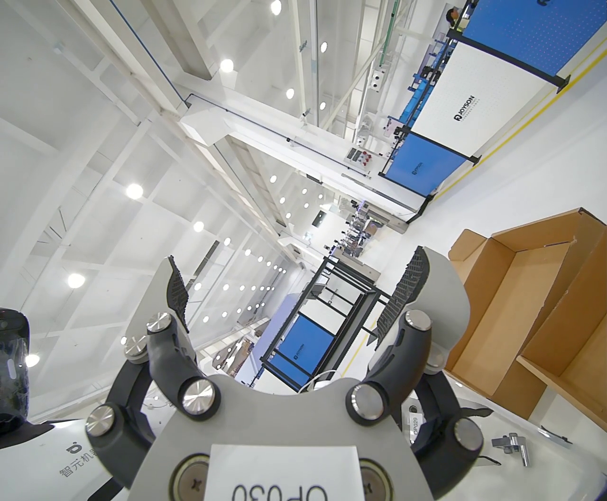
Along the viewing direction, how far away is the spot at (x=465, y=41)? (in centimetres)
approx. 208.3 centimetres
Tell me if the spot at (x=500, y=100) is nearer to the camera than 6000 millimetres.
yes
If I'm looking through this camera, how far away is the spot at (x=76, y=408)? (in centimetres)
approx. 348.6 centimetres
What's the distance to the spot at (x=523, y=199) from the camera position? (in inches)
approx. 65.5 inches
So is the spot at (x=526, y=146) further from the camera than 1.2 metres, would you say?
yes
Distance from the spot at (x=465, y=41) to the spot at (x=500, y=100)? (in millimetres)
approx. 792 millimetres
